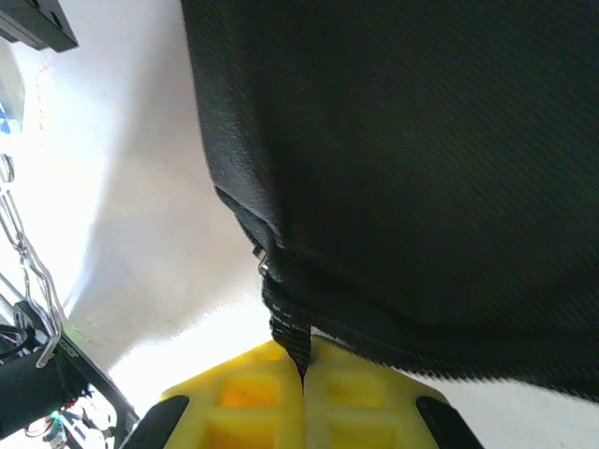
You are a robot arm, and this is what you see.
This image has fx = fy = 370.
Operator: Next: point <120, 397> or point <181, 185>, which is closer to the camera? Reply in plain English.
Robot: Of point <120, 397> and point <181, 185>, the one in front from the camera's view is point <181, 185>.
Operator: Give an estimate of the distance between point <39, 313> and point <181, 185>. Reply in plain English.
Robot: Point <181, 185> lies at a distance from point <39, 313> of about 11.0 inches.
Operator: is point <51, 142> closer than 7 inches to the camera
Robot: No
